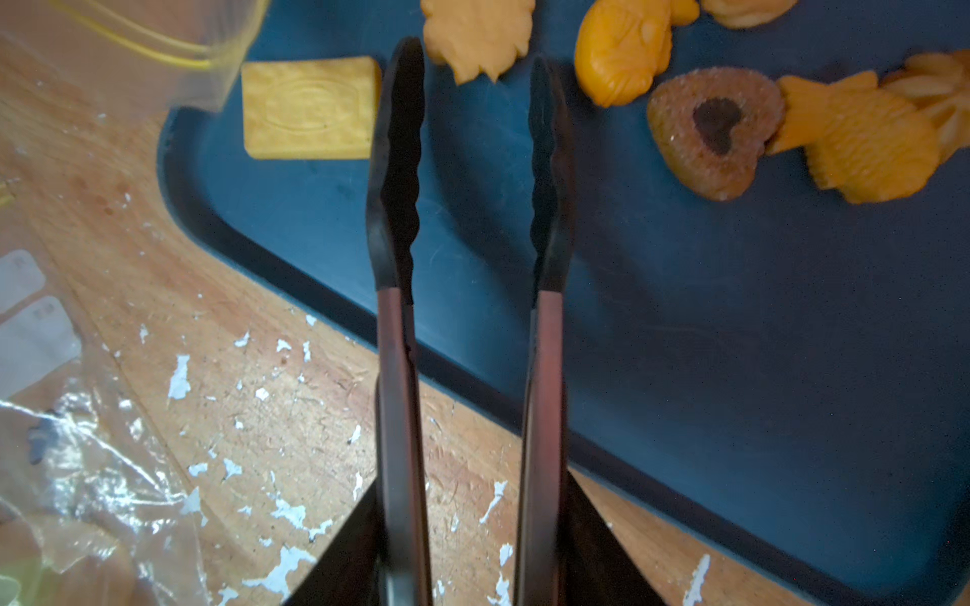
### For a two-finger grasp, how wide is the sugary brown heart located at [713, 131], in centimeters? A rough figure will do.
Around 5 centimeters, I'd say.

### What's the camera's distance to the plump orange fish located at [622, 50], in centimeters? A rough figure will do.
Depth: 13 centimeters.

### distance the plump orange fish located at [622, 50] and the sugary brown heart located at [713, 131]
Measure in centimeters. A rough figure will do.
Approximately 5 centimeters.

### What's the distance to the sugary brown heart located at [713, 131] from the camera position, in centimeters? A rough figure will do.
14 centimeters.

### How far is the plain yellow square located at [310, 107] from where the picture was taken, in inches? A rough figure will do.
Roughly 5 inches from the viewpoint.

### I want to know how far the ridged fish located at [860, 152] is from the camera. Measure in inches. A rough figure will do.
Depth: 5 inches.

